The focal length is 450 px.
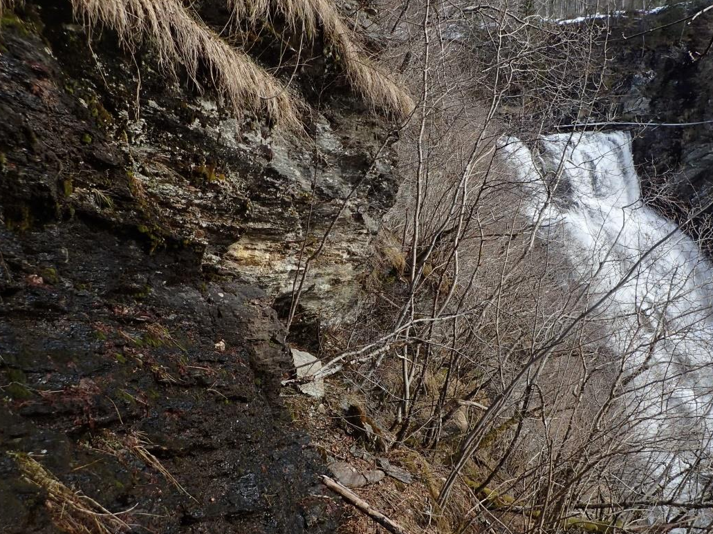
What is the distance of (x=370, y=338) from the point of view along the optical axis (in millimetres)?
4750

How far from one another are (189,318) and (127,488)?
1044mm

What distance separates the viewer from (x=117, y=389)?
1.96m

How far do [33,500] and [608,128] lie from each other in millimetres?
22241

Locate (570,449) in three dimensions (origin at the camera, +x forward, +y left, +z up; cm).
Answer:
(370, -172, -145)

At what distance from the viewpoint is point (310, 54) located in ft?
11.6

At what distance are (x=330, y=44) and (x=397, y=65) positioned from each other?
61.3 inches

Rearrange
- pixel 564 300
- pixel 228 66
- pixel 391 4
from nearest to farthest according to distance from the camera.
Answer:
pixel 228 66 < pixel 564 300 < pixel 391 4

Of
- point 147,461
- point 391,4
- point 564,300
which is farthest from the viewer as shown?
point 391,4

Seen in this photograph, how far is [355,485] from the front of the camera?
2.85 metres

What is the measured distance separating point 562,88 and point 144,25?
3.37 m

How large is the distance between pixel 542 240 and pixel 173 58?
6.59 meters

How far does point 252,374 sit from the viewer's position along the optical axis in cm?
273

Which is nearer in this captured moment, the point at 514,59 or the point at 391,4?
the point at 514,59

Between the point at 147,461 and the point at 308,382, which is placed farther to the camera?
the point at 308,382

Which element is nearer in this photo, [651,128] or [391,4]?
[391,4]

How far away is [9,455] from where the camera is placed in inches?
56.9

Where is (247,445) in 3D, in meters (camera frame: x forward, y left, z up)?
(2.32, 0.55, -0.90)

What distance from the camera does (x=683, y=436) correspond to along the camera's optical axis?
3.31 metres

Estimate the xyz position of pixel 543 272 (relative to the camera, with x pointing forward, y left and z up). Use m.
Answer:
(3.65, -1.50, -0.04)

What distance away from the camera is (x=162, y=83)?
8.82 feet

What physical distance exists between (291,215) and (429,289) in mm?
2565

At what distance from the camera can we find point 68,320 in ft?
6.41
